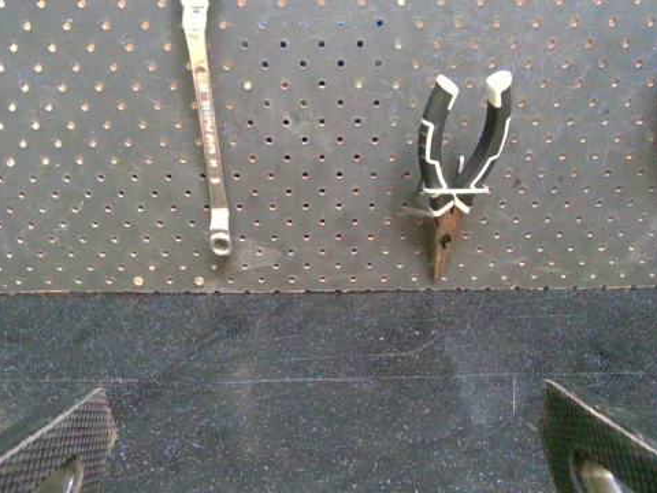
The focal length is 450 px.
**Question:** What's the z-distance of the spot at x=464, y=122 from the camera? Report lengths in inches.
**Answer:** 13

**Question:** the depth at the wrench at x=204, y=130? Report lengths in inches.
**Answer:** 12

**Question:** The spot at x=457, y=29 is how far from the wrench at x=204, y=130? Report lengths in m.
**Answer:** 0.18

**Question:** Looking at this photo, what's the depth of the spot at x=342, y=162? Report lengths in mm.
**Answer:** 332

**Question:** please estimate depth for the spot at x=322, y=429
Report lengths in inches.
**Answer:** 10

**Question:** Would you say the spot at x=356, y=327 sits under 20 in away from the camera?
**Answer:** yes

